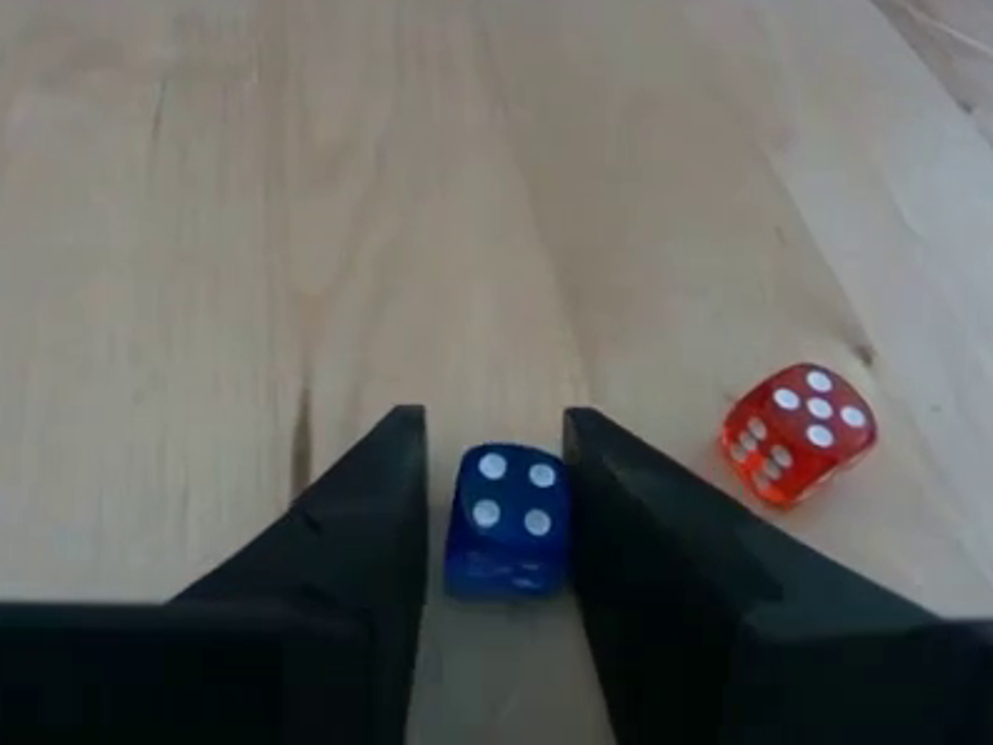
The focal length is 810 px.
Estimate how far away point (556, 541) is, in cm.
9.0
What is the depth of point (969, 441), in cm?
12.7
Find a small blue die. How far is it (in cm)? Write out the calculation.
Pixel: (511, 493)
Opposite edges: (507, 446), (507, 596)
Size in the image = 596 − 446 = 150 px
Real size ≈ 1.8 cm
Depth = focal length × real size ÷ size in the image = 810 × 1.8 ÷ 150 = 9.7 cm
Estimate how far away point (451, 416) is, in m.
0.12
